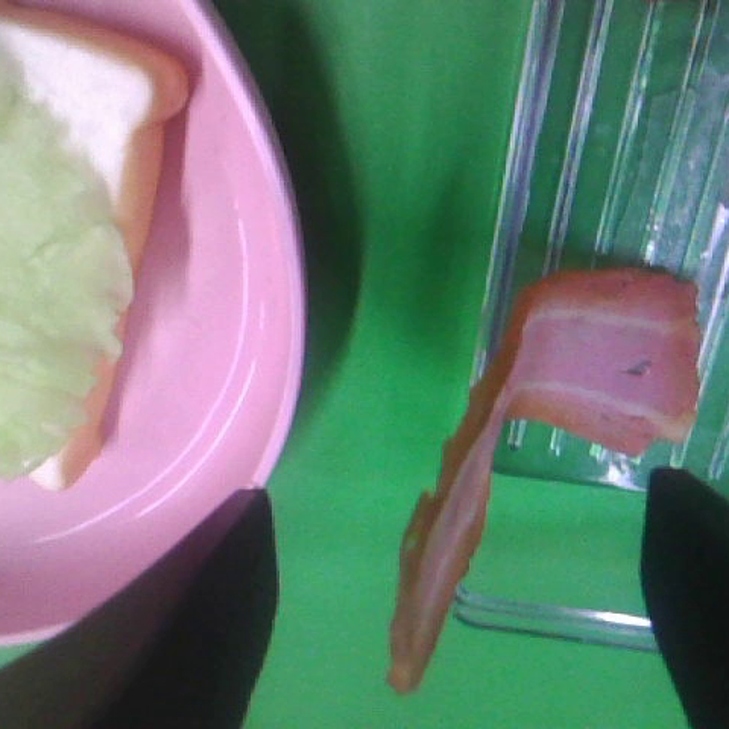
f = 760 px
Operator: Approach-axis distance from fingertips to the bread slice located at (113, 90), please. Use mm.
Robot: 59 millimetres
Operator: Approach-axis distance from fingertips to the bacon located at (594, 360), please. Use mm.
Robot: 75 millimetres
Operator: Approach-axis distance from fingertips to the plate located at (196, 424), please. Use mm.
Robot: 81 millimetres
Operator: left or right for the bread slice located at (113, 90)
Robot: Left
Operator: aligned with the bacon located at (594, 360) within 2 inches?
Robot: Yes
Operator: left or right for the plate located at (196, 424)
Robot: Left
